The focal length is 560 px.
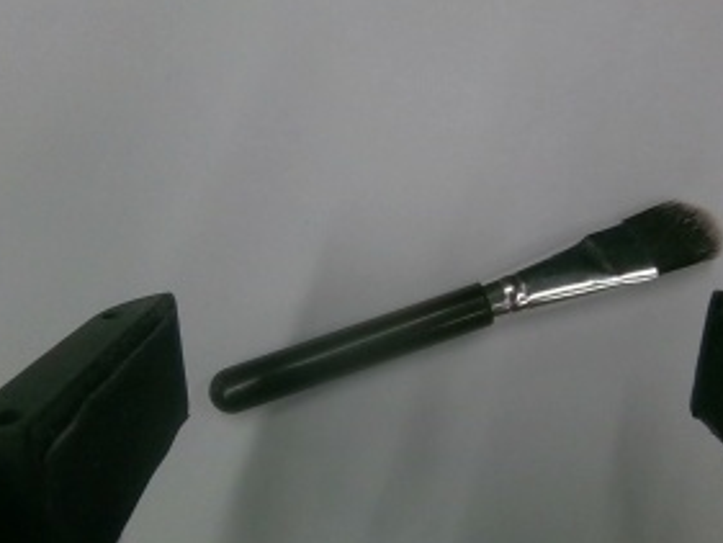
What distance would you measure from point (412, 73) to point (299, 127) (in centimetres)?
3.7

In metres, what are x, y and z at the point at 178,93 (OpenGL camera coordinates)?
(-0.054, 0.052, -0.167)

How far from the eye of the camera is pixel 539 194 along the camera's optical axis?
0.519ft

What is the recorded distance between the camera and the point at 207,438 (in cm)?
14.7

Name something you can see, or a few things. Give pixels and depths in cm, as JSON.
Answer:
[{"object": "flat makeup brush", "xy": [441, 320], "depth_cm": 14.3}]

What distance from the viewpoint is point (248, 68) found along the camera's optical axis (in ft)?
0.551

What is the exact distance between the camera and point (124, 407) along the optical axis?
7.5 cm

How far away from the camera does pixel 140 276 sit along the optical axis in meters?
0.156

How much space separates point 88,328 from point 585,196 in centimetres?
13.2

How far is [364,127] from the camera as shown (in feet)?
0.536

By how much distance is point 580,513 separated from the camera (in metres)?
0.141

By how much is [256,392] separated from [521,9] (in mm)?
137

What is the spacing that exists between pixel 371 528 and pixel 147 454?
0.261ft

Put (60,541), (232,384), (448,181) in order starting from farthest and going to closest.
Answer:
(448,181), (232,384), (60,541)

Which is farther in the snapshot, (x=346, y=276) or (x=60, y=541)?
(x=346, y=276)

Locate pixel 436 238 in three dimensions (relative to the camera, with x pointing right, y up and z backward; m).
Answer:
(0.021, 0.009, -0.156)

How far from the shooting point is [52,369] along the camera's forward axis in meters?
0.069

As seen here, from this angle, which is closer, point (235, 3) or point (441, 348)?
point (441, 348)
